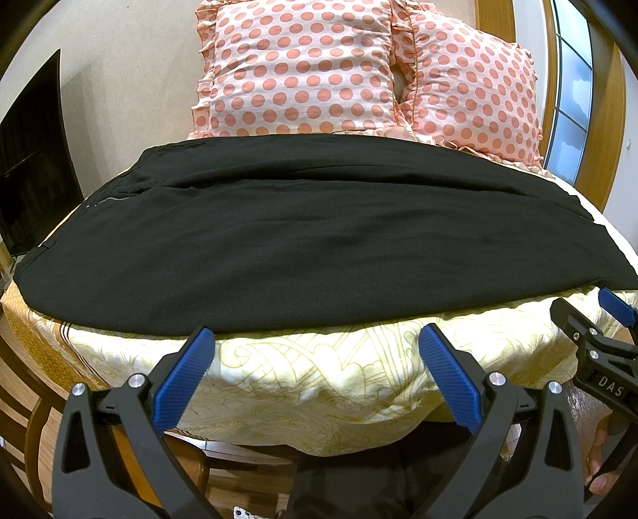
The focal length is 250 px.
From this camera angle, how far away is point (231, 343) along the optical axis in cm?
11.0

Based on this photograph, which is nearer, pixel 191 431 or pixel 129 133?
pixel 191 431

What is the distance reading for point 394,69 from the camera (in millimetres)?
455

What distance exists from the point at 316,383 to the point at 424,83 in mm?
614

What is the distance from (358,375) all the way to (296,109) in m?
0.48

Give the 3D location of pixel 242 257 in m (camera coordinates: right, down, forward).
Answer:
(-0.049, -0.002, 0.154)

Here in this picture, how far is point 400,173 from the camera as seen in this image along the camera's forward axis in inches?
9.85

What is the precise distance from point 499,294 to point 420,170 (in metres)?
0.18

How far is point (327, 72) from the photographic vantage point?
0.39 metres

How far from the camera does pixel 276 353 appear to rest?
10.6 centimetres

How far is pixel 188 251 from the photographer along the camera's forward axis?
159mm

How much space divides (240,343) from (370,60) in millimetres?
555

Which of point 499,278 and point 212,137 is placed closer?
point 499,278

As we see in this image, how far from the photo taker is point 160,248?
0.530ft

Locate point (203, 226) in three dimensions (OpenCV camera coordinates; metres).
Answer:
(-0.095, -0.029, 0.184)

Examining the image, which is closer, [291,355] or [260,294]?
[291,355]

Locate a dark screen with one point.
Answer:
(32, 160)

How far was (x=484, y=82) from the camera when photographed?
13.41 inches
